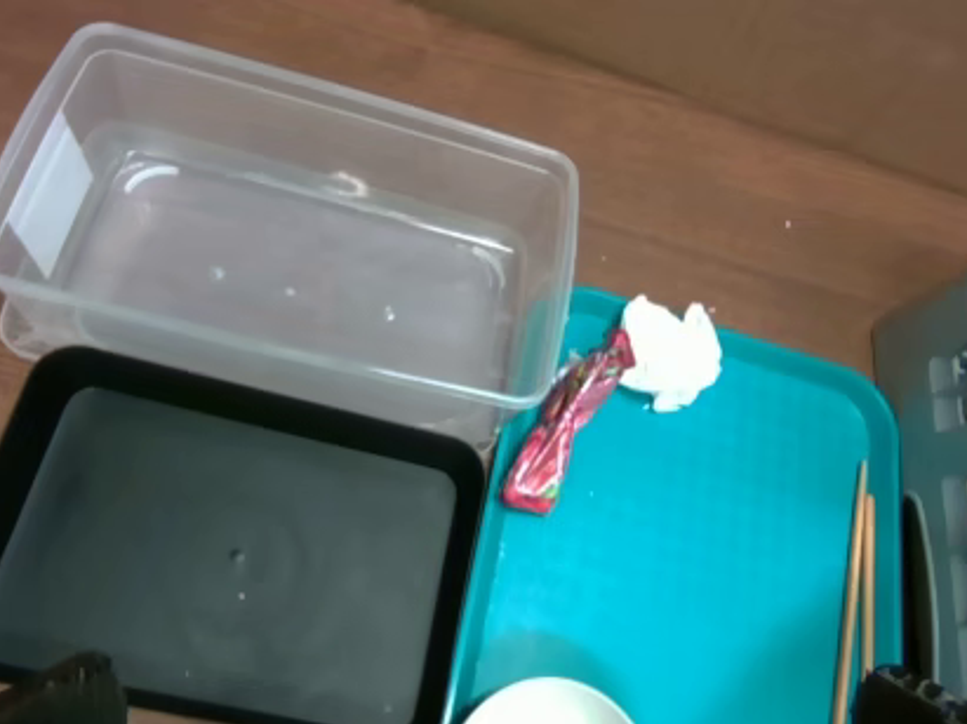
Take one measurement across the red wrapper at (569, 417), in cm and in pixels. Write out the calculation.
True size ≈ 14.2 cm
Endpoints: (518, 508), (619, 330)
Apparent size = √((619 - 518)² + (508 - 330)²) = 205 px
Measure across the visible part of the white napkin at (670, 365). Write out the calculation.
True size ≈ 6.9 cm
Endpoints: (669, 410), (672, 314)
Apparent size = √((672 - 669)² + (410 - 314)²) = 96 px
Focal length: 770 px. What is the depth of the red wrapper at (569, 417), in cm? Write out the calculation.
Distance from the camera = focal length × true size / apparent size = 770 × 14.2 / 205 = 53.3 cm
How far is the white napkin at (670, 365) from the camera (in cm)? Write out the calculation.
Distance from the camera = focal length × true size / apparent size = 770 × 6.9 / 96 = 55.3 cm
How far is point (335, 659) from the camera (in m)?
0.448
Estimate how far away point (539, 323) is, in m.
0.478
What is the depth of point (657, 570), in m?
0.516
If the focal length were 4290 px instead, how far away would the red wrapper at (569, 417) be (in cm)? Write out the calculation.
Distance from the camera = focal length × true size / apparent size = 4290 × 14.2 / 205 = 297.2 cm
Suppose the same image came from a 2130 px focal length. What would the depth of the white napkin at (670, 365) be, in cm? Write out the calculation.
Distance from the camera = focal length × true size / apparent size = 2130 × 6.9 / 96 = 153.1 cm
